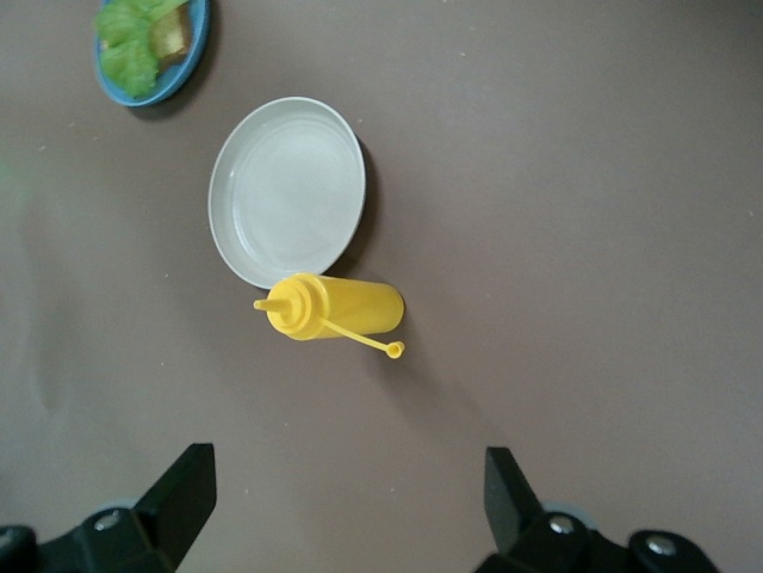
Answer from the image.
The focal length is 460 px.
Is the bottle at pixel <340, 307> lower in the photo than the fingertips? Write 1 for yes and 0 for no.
0

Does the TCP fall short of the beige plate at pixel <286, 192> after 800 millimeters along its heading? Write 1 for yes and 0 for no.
0

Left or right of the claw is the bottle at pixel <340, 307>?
left

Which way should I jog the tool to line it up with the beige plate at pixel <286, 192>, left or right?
left

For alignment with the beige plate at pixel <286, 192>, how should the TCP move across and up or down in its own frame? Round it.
left 9 centimeters / up 12 centimeters

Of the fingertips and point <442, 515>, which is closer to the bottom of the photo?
point <442, 515>

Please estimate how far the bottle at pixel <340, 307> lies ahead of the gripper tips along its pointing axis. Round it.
17 centimeters

